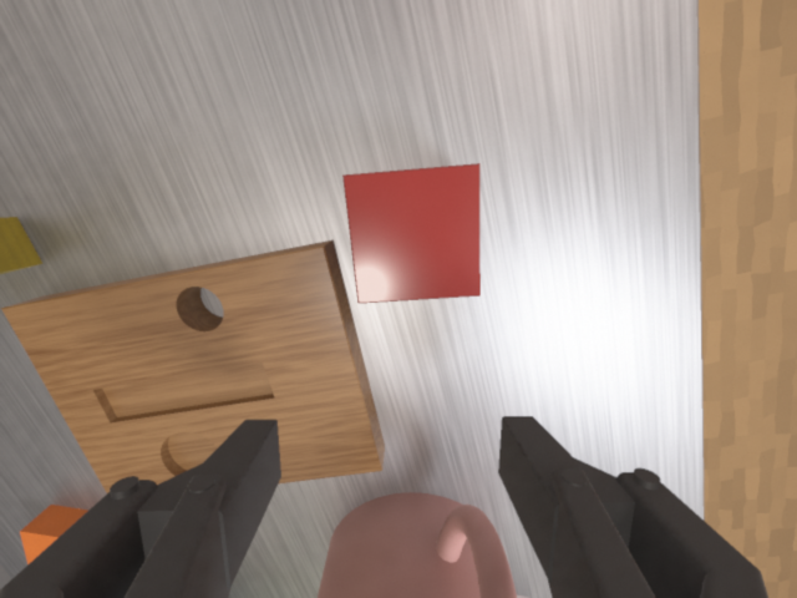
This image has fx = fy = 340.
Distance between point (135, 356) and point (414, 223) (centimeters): 12
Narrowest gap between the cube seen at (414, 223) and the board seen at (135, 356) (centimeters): 1
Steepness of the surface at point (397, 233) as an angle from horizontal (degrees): 0
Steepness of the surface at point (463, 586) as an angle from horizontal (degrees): 90
